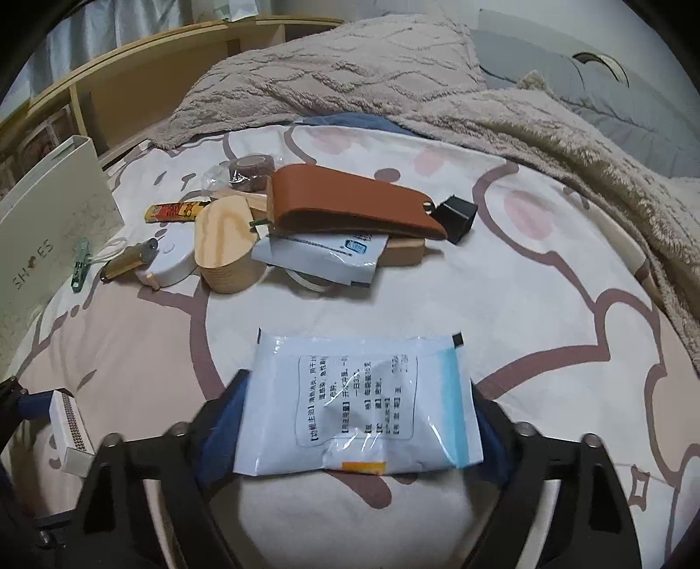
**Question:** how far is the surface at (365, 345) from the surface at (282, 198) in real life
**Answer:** The distance is about 3.4 in.

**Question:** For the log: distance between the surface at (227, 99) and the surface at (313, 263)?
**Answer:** Straight line: 16.9 in.

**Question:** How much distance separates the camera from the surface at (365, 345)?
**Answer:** That's 4.2 in.

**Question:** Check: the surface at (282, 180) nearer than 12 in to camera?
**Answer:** yes

